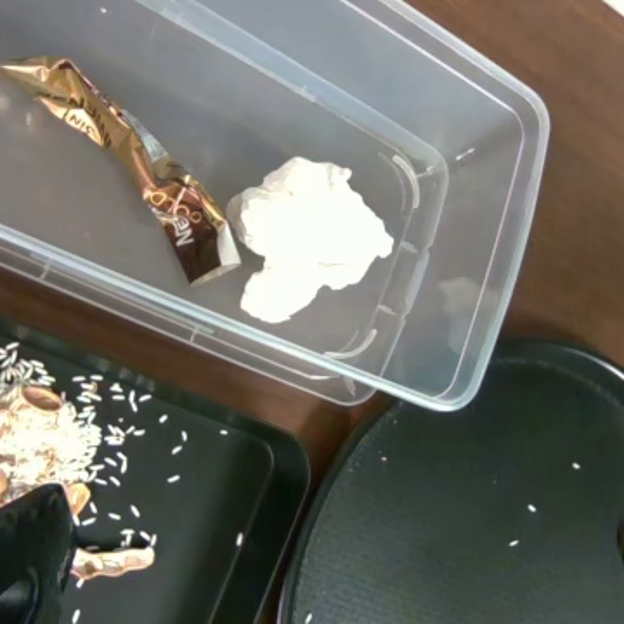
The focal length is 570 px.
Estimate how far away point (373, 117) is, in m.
0.383
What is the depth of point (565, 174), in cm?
46.1
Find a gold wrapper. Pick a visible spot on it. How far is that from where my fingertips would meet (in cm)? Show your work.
Where the fingertips would meet: pixel (345, 512), depth ≈ 9.5 cm
Gold wrapper: pixel (51, 78), depth ≈ 27.9 cm
Forward = object depth − fingertip depth = 27.9 − 9.5 = 18.4 cm
Right of the fingertips ≈ -14.9 cm
Down from the fingertips ≈ -15.1 cm
Total distance = √(forward² + right² + down²) = √(18.4² + (-14.9)² + (-15.1)²) = 28.1 cm
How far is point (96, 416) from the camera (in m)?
0.305
